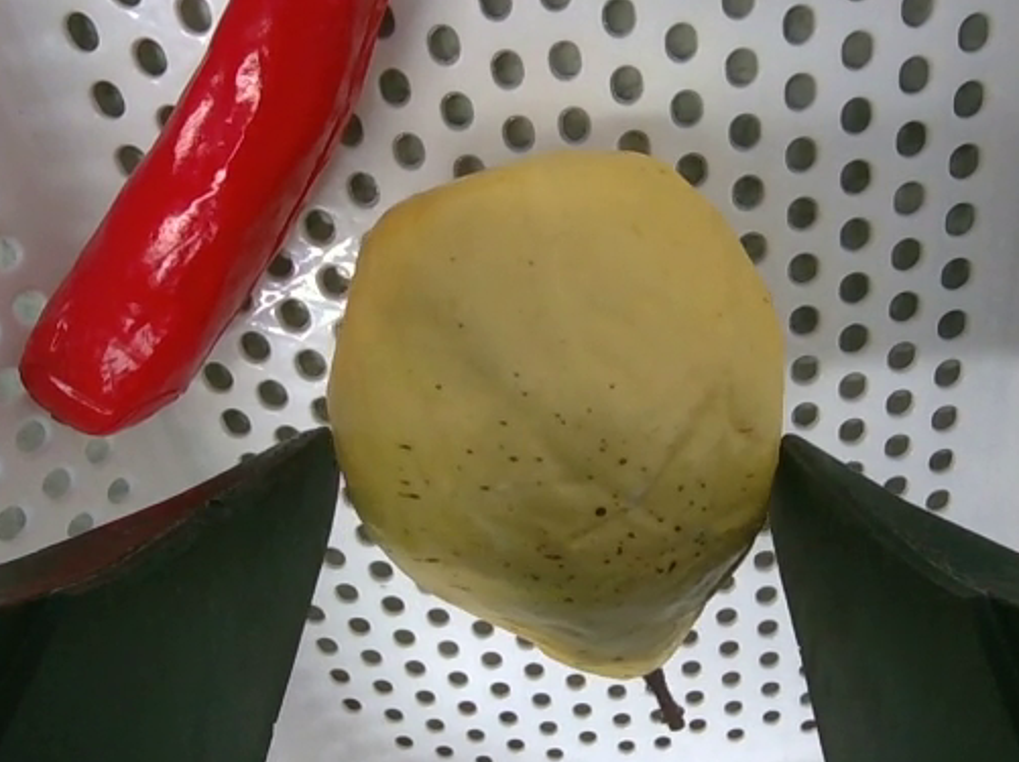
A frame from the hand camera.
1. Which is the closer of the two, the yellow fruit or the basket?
the yellow fruit
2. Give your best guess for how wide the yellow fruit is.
7.0 centimeters
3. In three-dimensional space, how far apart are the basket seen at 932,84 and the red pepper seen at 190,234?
13.5 centimeters
